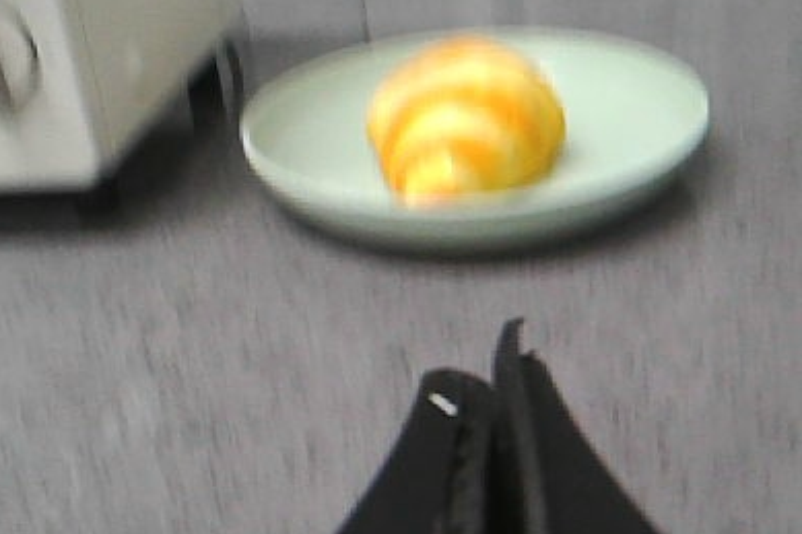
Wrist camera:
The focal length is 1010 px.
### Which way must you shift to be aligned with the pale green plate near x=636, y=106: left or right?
right

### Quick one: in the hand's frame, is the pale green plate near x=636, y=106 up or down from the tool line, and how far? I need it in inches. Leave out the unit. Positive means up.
-2.6

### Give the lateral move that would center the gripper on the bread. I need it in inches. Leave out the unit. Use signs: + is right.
-0.2

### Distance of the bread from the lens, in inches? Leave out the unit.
15.3

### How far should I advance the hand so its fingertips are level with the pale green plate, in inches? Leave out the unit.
13.8

